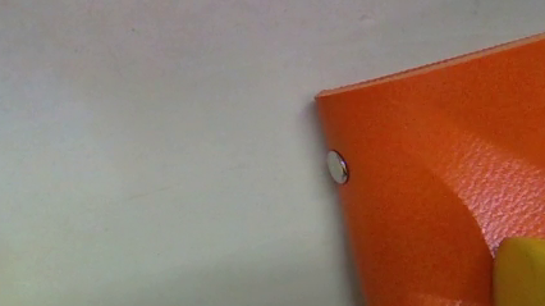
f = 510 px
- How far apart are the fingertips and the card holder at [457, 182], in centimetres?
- 4.3 centimetres
